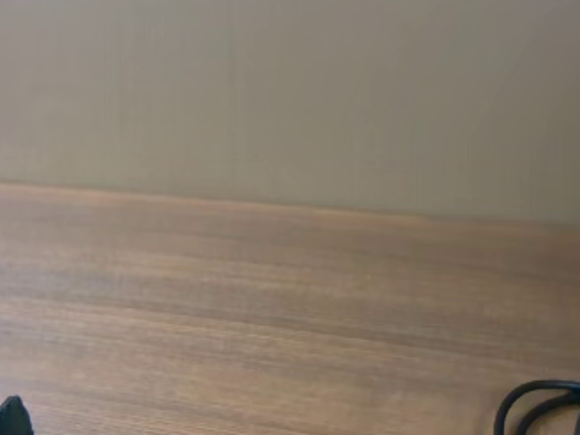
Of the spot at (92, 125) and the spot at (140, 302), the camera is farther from the spot at (92, 125).
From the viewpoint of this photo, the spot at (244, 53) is 606 millimetres away.
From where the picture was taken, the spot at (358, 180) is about 634 millimetres away.
